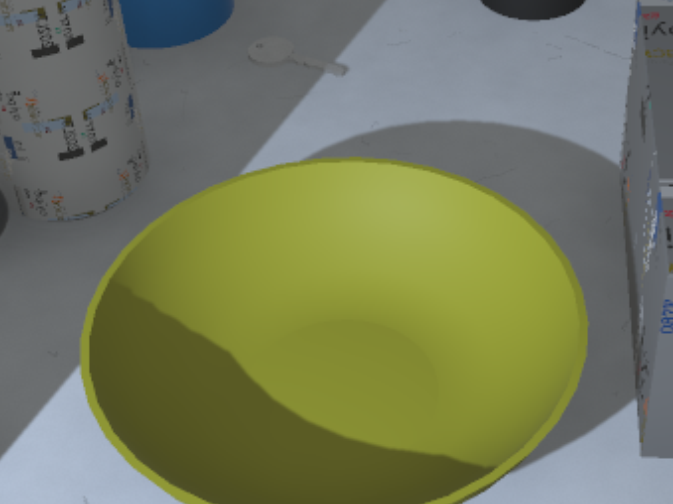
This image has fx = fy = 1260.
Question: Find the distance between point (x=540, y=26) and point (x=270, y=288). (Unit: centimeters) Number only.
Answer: 23.6

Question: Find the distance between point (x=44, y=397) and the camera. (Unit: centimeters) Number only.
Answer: 48.7

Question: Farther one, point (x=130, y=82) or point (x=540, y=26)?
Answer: point (x=540, y=26)

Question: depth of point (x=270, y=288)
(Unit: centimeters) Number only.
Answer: 50.8

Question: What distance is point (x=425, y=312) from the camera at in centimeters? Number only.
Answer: 49.8

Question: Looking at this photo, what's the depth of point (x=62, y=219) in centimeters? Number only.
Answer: 55.2

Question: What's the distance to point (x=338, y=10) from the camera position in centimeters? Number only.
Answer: 67.4

